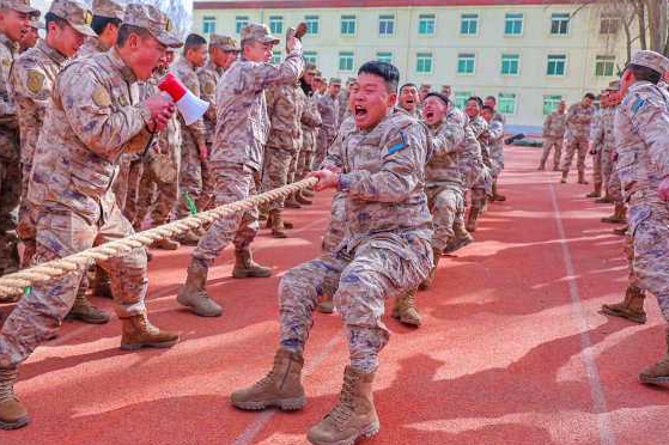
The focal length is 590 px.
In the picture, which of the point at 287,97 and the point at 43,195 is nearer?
the point at 43,195

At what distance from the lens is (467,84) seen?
37990 mm

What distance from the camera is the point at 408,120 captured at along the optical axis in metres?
3.51

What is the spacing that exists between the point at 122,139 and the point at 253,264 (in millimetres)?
3075

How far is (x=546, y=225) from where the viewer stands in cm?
991

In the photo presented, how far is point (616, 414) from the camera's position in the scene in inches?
141

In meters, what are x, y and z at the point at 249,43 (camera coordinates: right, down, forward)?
(-0.74, -1.55, 5.11)

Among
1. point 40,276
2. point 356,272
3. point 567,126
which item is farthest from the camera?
point 567,126

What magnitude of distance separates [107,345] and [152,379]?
705 mm

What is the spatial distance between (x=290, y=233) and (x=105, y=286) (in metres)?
3.58

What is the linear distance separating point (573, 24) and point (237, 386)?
122ft

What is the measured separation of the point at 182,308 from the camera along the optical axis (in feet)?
16.6

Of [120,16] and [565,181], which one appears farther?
[565,181]

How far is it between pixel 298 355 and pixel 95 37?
3.19 meters

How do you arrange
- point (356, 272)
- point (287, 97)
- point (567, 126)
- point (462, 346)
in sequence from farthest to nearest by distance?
point (567, 126)
point (287, 97)
point (462, 346)
point (356, 272)

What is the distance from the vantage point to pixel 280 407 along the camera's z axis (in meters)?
3.37

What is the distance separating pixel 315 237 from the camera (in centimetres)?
835

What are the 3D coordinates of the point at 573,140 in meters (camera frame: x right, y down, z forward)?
(6.36, -2.18, 15.96)

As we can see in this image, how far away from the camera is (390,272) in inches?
126

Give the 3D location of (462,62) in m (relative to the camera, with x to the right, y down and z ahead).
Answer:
(8.18, -10.22, 38.05)

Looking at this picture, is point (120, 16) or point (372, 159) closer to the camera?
point (372, 159)

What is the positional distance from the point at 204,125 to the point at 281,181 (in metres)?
1.26

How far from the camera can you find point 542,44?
36.1 m
